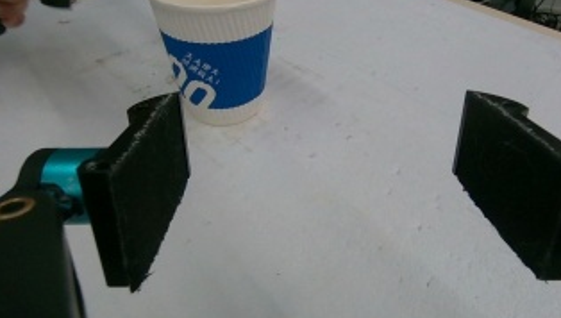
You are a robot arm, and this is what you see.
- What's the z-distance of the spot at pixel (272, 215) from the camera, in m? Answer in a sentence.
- The range from the camera to the spot at pixel (272, 215) is 0.222 metres.
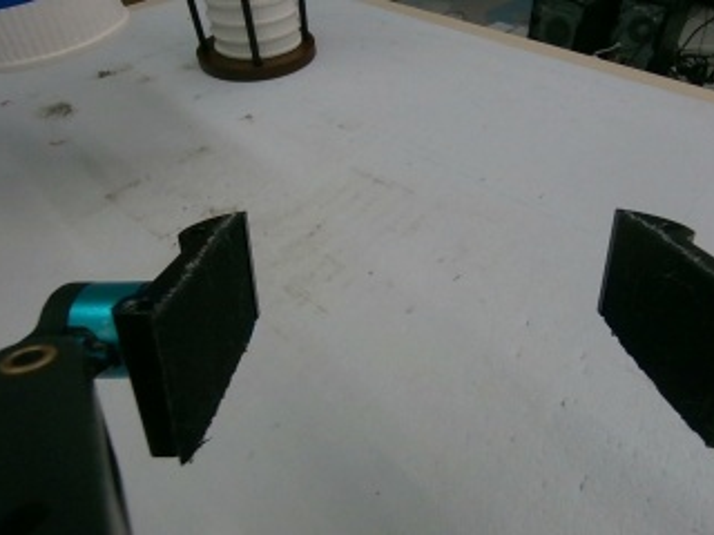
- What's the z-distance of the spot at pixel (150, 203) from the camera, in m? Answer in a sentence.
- The range from the camera to the spot at pixel (150, 203) is 0.308 metres.
